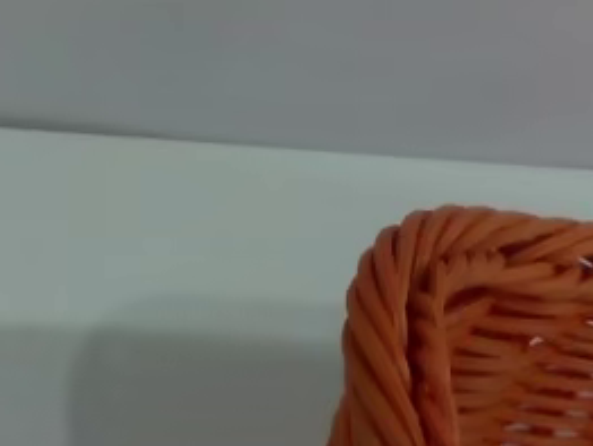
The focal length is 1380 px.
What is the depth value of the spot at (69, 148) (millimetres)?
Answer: The depth is 343 mm.
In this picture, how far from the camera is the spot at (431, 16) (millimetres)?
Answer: About 347 mm.
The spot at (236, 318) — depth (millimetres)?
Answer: Estimated at 336 mm.
